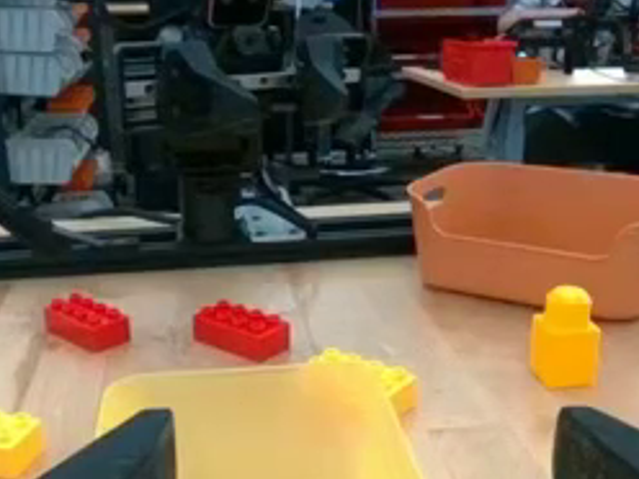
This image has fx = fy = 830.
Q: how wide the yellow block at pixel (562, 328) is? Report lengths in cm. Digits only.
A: 3.8
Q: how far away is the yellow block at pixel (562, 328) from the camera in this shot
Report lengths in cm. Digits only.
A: 49.2
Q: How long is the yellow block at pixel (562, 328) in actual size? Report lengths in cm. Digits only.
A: 6.1
